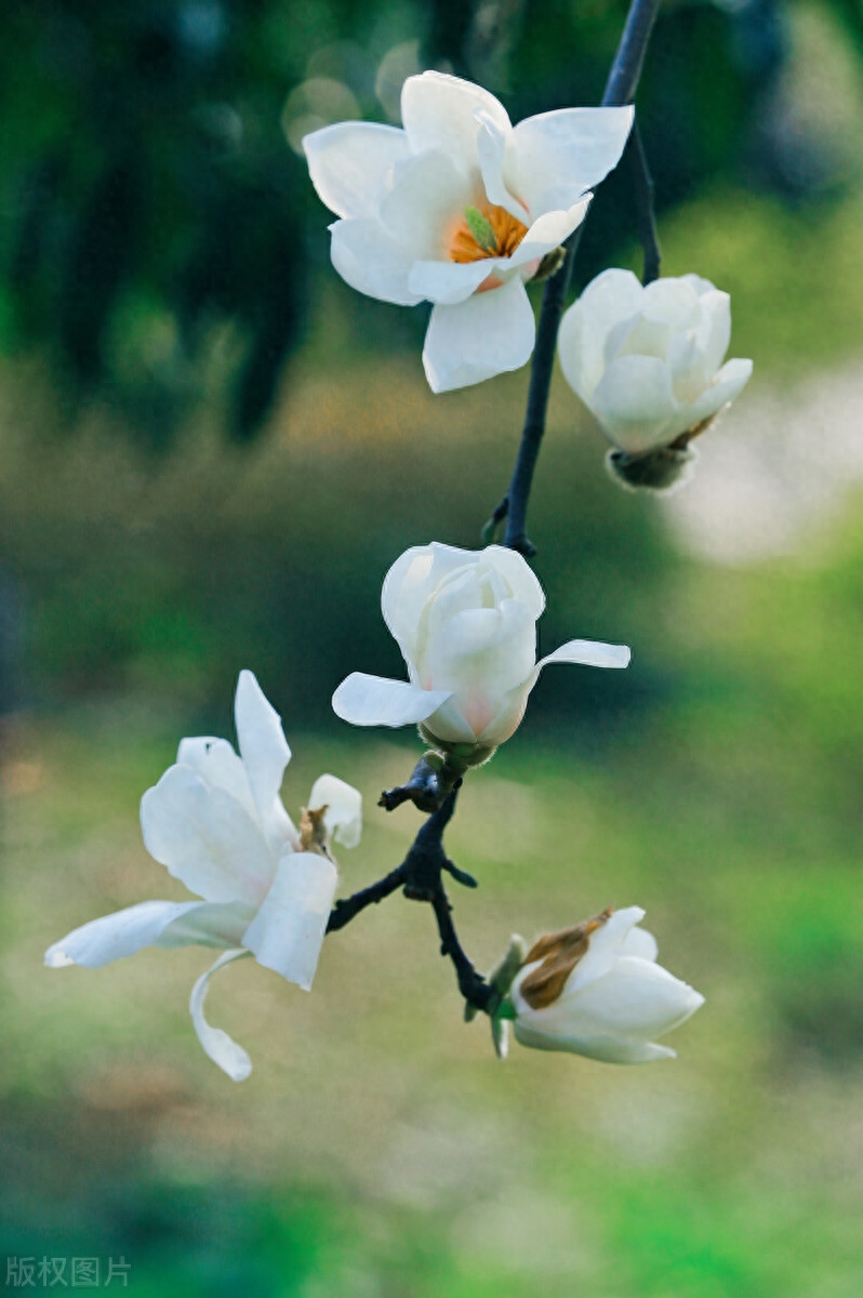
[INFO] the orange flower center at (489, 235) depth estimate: 72 centimetres
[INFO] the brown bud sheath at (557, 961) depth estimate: 72 centimetres
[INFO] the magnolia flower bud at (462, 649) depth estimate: 63 centimetres
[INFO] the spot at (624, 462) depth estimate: 81 centimetres
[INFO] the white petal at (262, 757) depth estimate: 71 centimetres
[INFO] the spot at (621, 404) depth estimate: 78 centimetres
